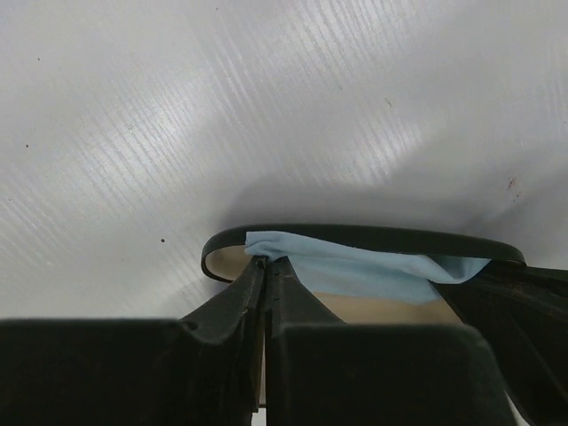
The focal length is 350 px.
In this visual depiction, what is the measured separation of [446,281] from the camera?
174 millimetres

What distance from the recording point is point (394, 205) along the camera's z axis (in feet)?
0.636

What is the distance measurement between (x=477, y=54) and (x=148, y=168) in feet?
0.559

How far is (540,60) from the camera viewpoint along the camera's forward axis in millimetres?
175

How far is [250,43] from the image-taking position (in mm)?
153

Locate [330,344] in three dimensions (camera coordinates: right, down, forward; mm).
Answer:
(4, 12, 33)

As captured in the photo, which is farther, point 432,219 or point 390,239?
point 432,219

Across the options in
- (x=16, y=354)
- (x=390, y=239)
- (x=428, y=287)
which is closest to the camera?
(x=16, y=354)

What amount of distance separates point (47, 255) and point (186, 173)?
84 millimetres

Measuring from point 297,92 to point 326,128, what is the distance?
0.022m

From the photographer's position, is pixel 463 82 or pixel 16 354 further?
pixel 463 82

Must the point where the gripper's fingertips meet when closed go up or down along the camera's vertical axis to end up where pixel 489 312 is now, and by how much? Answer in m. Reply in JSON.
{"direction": "down", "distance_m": 0.027}

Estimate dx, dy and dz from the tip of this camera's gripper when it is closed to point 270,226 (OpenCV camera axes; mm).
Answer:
(-1, -14, 18)

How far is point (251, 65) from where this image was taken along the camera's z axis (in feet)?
0.514

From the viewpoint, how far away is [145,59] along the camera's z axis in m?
0.149

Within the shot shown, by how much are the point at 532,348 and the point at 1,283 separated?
25.8 centimetres

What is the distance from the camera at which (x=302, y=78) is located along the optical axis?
16.2 cm

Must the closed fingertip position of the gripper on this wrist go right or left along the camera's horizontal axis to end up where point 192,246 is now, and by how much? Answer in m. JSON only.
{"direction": "left", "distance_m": 0.044}

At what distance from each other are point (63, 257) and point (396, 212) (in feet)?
0.588

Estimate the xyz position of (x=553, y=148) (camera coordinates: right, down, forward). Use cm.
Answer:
(15.2, -3.9, 19.5)

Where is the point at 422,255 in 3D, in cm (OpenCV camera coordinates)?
(6.6, 1.8, 16.8)

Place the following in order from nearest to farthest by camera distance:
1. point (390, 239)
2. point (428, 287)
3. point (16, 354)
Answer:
1. point (16, 354)
2. point (390, 239)
3. point (428, 287)

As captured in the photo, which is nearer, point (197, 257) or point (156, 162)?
point (156, 162)

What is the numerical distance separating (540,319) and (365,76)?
0.433 ft

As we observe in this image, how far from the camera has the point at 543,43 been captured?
0.564 ft

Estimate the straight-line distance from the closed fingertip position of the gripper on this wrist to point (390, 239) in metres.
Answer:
0.058

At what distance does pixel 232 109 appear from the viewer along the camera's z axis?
0.162 m
